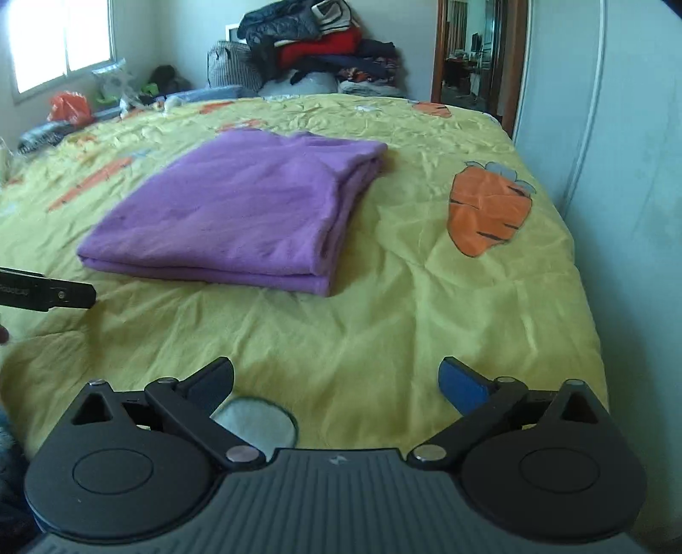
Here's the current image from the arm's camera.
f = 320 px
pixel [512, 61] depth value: 1.02 m
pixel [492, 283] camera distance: 0.20 m
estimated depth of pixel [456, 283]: 0.20 m
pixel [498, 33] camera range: 2.59 m
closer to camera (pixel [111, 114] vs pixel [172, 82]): pixel [111, 114]
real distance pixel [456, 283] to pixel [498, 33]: 4.33 m
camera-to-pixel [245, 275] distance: 0.20 m
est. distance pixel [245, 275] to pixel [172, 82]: 3.26 m
